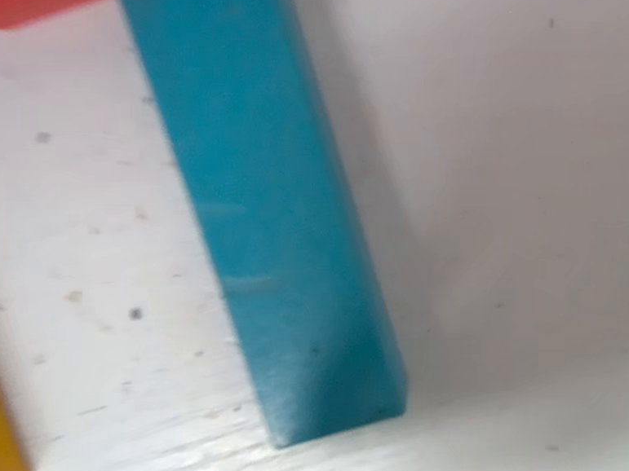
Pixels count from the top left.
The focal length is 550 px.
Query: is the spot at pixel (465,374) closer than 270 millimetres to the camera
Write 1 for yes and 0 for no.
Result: 1
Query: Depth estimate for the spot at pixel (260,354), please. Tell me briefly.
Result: About 111 millimetres from the camera.
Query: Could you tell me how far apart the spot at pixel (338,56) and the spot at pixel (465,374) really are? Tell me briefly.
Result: Estimated: 69 millimetres.
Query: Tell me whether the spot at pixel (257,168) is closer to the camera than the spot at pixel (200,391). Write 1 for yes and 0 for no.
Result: 1
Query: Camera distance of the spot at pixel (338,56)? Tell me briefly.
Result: The spot at pixel (338,56) sits about 113 millimetres away.
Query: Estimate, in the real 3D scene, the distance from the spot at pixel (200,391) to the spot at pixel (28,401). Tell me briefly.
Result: ~41 millimetres
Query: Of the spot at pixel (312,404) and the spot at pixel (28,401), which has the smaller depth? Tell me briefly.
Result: The spot at pixel (312,404).
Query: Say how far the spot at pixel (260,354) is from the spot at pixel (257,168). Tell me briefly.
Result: I'd say 34 millimetres.
